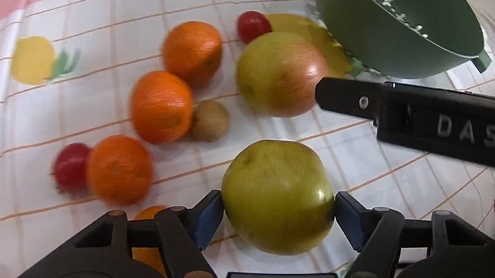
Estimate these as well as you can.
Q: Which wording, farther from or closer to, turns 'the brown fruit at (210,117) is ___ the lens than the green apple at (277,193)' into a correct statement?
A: Farther from.
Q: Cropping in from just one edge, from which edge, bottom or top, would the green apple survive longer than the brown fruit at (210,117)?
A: Top.
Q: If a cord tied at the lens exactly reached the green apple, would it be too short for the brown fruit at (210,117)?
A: Yes.
